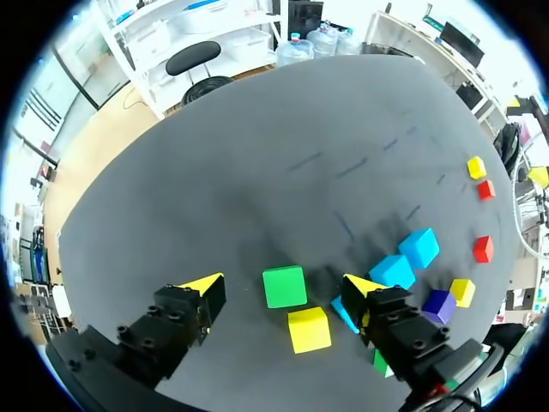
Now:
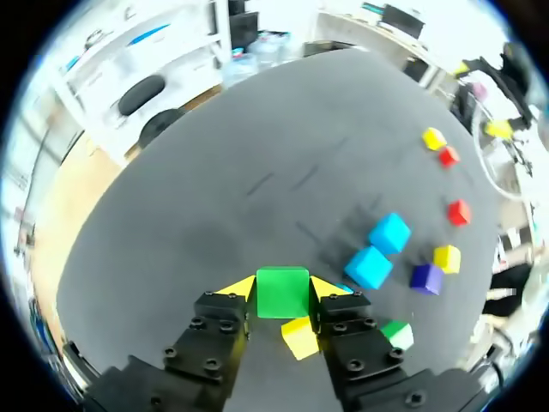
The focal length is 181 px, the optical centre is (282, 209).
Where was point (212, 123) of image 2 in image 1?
[266, 94]
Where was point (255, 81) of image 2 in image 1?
[312, 64]
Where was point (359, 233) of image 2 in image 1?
[391, 240]
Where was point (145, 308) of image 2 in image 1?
[151, 263]
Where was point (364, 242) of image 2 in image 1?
[394, 249]
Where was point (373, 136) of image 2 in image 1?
[422, 147]
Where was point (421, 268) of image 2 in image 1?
[437, 293]
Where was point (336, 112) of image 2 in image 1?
[391, 114]
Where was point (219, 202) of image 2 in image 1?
[258, 172]
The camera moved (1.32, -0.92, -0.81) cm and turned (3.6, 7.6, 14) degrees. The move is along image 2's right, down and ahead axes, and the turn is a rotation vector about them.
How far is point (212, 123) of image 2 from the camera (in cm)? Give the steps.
Same point in image 1: (266, 94)
Lens distortion: too large to triangulate
Estimated depth ≈ 22.7 cm
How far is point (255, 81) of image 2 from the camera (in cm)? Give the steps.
Same point in image 1: (312, 64)
Lens distortion: too large to triangulate
Estimated depth ≈ 26.8 cm
